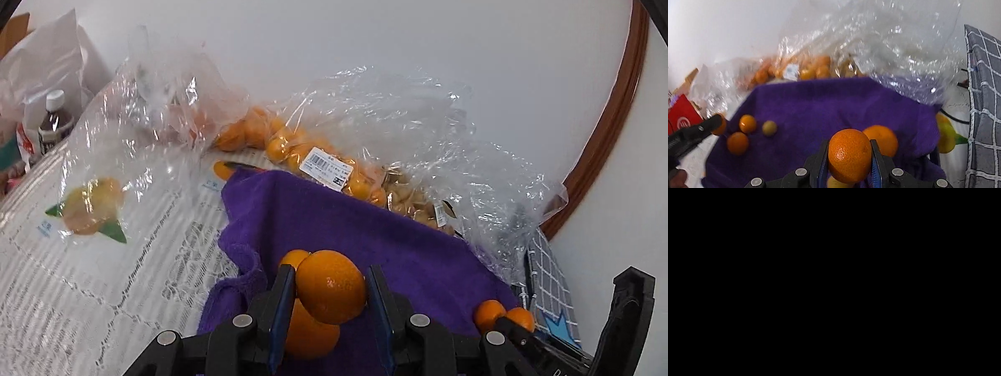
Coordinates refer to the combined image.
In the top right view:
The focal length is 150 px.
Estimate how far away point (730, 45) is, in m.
0.43
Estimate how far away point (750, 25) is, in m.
0.37
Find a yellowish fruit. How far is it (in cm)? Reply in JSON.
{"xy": [838, 187], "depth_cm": 12.6}
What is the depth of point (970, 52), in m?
0.19
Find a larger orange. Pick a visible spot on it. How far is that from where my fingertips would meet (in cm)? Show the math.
Where the fingertips would meet: at (850, 146), depth ≈ 12.9 cm
Larger orange: at (885, 138), depth ≈ 14.4 cm
Forward = object depth - fingertip depth = 14.4 - 12.9 = 1.5 cm
Right of the fingertips ≈ 3.5 cm
Down from the fingertips ≈ -0.4 cm
Total distance = √(forward² + right² + down²) = √(1.5² + 3.5² + (-0.4)²) = 3.8 cm
